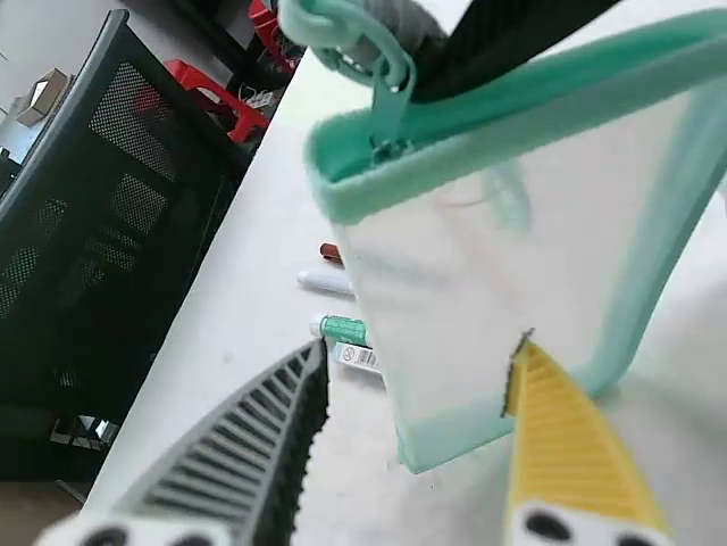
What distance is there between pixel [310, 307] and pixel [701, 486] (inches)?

Roughly 12.5 inches.

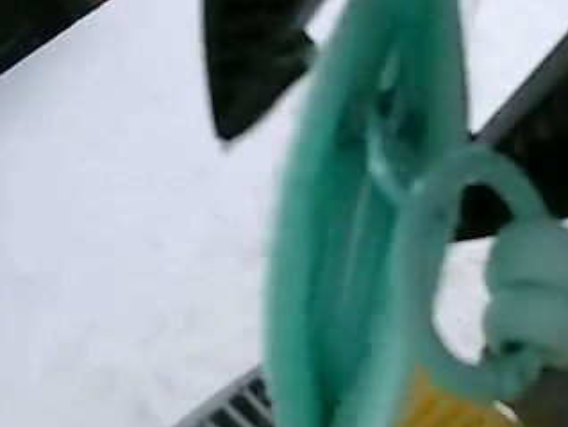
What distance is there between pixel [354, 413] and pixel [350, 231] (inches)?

Roughly 1.0 inches.

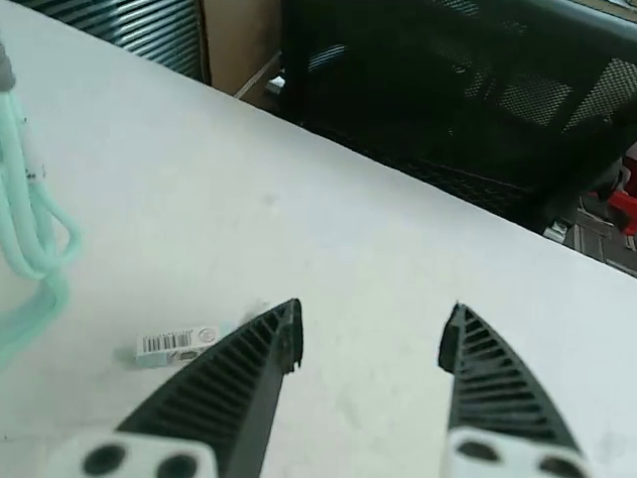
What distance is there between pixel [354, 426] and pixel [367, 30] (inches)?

Roughly 17.2 inches.

